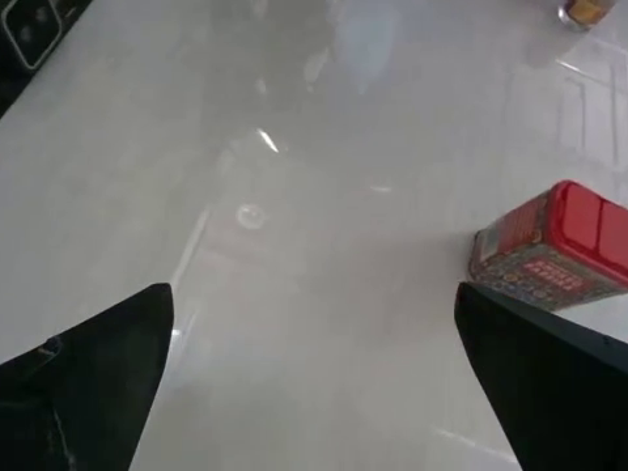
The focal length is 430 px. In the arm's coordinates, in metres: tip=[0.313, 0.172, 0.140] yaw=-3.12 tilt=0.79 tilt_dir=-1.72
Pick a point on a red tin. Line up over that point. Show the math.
Red tin: at (568, 246)
Spot straight below the gripper: (257, 370)
Error right in the image ≈ 0.159 m
Error up in the image ≈ 0.059 m
Image right, in the arm's axes = (cos(yaw), sin(yaw)) = (cos(-3.12), sin(-3.12)) = (-1.000, -0.022)
Image up, in the arm's axes = (-sin(yaw), cos(yaw)) = (0.022, -1.000)
Move = error right × image right + error up × image up = 0.159 × (-1.000, -0.022) + 0.059 × (0.022, -1.000) = (-0.158, -0.062) m
New position = tip + move = (0.313, 0.172) + (-0.158, -0.062) = (0.155, 0.110) m
Distance to move = √((-0.158)² + (-0.062)²) = 0.170 m
Lined up already (within 0.02 m)? 0.170 ≥ 0.02, so no
